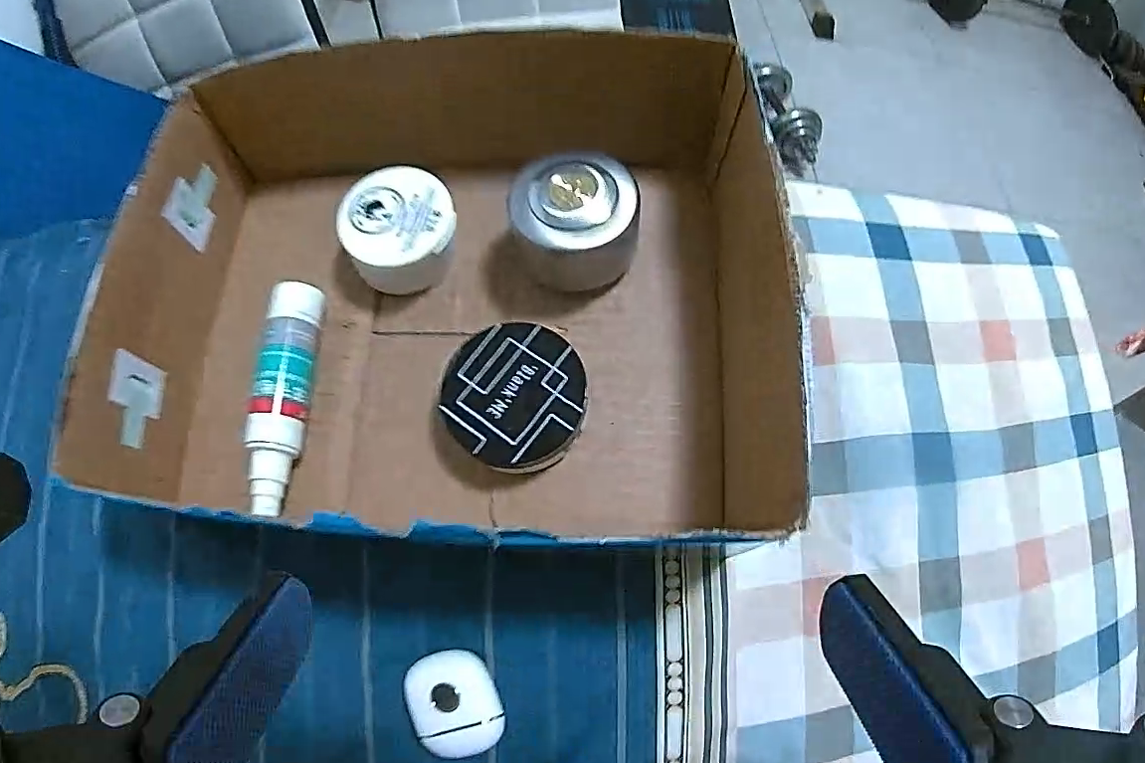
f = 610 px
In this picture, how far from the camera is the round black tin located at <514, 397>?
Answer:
Depth: 29 cm.
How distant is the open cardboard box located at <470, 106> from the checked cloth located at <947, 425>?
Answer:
Roughly 33 cm.
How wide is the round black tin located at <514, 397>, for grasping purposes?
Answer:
I'd put it at 7 cm.
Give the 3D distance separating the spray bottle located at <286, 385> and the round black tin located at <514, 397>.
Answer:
I get 12 cm.
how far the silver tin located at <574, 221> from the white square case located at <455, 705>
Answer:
Looks like 24 cm.
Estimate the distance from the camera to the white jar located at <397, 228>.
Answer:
That's 31 cm.
